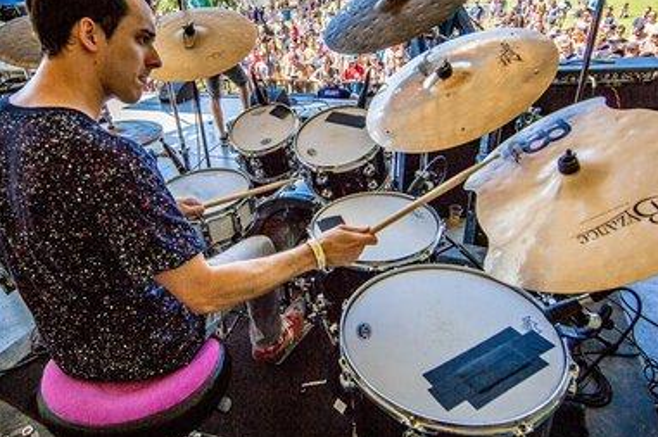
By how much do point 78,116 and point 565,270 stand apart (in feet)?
4.22

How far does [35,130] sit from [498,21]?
21132mm

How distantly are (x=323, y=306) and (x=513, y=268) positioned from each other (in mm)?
1187

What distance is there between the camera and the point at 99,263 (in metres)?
1.07

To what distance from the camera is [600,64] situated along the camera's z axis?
3.43 m

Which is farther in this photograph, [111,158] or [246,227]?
[246,227]

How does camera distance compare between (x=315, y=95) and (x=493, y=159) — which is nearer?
(x=493, y=159)

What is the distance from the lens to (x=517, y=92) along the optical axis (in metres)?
1.78

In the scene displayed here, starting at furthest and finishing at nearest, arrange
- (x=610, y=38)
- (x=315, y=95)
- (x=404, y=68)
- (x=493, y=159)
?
(x=610, y=38), (x=315, y=95), (x=404, y=68), (x=493, y=159)

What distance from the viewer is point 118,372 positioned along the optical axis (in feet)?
4.07

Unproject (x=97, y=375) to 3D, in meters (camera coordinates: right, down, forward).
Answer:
(-0.72, 0.48, 1.24)

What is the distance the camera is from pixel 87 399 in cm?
120

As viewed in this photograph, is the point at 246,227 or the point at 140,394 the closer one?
the point at 140,394

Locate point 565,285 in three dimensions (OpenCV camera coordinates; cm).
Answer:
(56, 16, 104)

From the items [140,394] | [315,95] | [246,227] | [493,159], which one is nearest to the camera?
[140,394]

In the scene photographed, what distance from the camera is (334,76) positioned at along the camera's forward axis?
9953 millimetres

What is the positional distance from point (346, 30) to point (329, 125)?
655 millimetres

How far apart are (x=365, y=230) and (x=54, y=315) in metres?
1.00

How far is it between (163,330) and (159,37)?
7.57 feet

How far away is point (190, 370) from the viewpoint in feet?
4.30

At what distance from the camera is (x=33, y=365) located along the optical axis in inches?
99.6

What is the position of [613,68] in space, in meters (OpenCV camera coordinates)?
(2.18, -1.17, 3.30)

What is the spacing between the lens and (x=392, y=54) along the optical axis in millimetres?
9384
